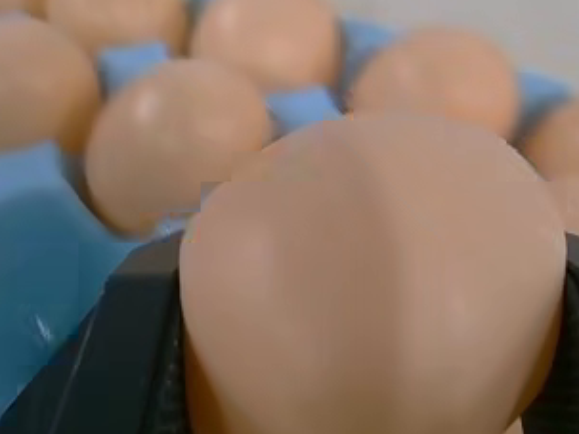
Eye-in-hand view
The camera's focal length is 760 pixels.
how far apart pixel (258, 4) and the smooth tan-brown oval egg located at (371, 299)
5.8 inches
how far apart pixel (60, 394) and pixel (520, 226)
1.9 inches
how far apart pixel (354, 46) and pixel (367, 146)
5.4 inches
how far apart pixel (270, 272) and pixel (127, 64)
5.2 inches
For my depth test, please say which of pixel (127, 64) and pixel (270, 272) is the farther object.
pixel (127, 64)
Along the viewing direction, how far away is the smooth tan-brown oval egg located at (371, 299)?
2.8 inches
